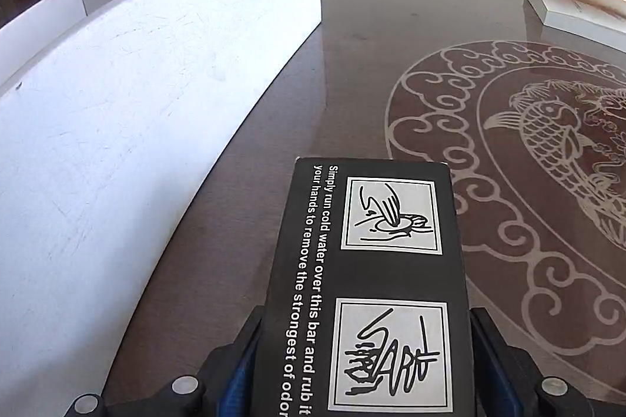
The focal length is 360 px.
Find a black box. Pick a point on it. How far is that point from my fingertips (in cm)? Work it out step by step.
Where the fingertips would meet: at (365, 316), depth ≈ 13.1 cm
Black box: at (373, 303), depth ≈ 9.7 cm
Ahead = object depth - fingertip depth = 9.7 - 13.1 = -3.4 cm
Right of the fingertips ≈ 0.2 cm
Down from the fingertips ≈ -1.3 cm
Distance = sqrt(ahead^2 + right^2 + down^2) = sqrt((-3.4)^2 + 0.2^2 + (-1.3)^2) = 3.6 cm
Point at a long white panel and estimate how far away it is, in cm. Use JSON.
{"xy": [83, 121], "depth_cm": 8.5}
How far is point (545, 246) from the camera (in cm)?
15.1
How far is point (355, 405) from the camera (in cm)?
8.0
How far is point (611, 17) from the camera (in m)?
0.341
